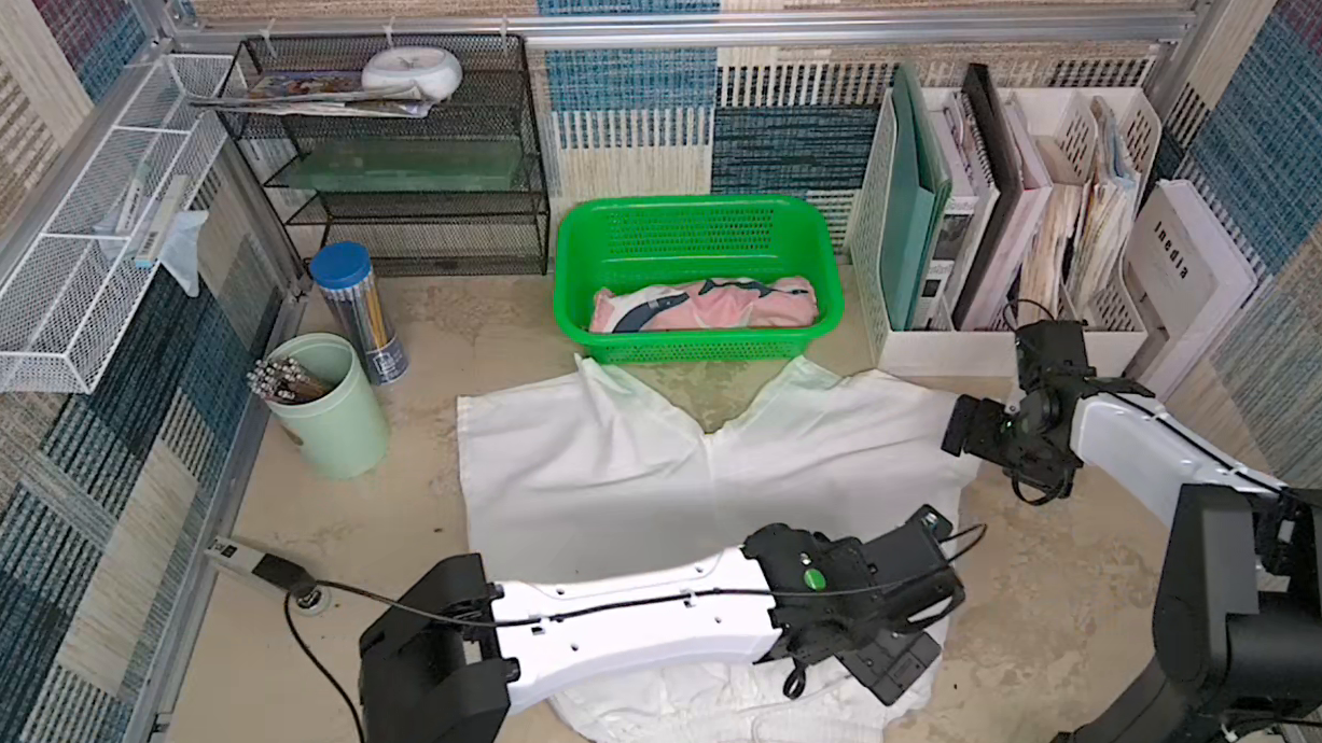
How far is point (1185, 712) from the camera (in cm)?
52.1
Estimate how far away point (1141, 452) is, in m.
0.597
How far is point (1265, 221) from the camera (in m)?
0.883
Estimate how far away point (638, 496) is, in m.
0.966
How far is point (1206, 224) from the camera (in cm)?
96.0
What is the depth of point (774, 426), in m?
1.028
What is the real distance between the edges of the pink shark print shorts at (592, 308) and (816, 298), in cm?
29.7
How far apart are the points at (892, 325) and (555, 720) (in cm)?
60.6
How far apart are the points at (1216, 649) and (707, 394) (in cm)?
66.6
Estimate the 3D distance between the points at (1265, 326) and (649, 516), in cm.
71.0
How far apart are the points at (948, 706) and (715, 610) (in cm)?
47.3
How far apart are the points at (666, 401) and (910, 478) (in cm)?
31.6
